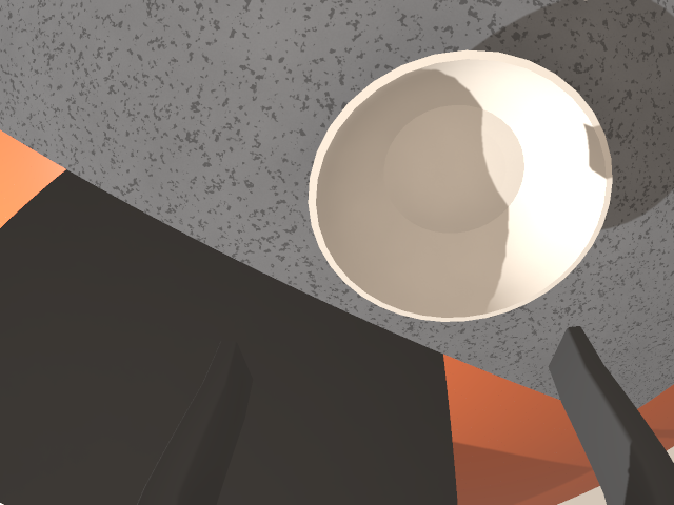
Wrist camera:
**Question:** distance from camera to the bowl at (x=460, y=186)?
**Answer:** 0.174 meters

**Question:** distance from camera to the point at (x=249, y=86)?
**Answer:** 0.159 meters

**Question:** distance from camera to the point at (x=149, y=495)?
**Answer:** 0.076 meters

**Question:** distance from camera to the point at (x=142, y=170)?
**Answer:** 0.190 meters

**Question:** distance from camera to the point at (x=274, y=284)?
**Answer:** 0.628 meters

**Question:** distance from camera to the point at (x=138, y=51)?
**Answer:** 0.150 meters

